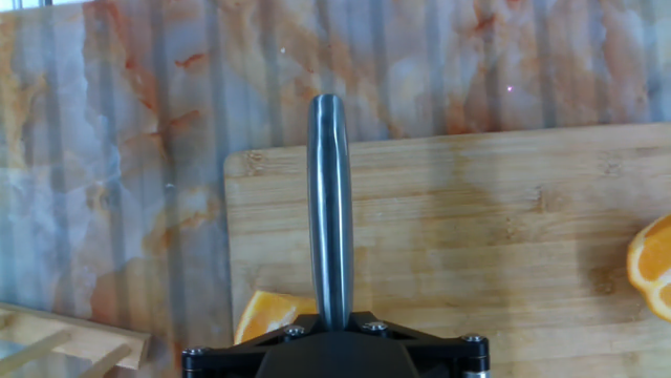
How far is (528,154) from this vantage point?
1.092 feet

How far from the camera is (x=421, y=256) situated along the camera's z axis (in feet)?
1.087

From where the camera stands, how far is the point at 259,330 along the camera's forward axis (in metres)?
0.299

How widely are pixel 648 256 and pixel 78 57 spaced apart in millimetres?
415

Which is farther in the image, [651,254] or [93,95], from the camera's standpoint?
[93,95]

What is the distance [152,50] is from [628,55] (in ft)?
1.145

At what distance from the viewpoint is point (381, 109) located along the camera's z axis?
348mm

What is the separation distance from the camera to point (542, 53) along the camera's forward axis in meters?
0.348

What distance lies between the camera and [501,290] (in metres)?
0.331

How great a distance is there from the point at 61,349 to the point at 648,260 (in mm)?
398

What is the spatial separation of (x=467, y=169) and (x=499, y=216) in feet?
0.131

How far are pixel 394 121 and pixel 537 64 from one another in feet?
0.368

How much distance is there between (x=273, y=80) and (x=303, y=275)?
14.3 centimetres

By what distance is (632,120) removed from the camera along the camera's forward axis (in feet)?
1.142

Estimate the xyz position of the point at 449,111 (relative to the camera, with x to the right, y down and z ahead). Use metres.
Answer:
(0.080, -0.062, 0.348)

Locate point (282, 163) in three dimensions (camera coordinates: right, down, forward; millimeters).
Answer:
(-40, -23, 332)

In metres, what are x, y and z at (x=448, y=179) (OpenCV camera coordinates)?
(0.076, -0.012, 0.332)

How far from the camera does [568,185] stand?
332 millimetres

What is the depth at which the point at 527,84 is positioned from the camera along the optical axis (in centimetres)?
34.8

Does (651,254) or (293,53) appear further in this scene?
(293,53)

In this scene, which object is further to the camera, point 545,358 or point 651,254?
point 545,358
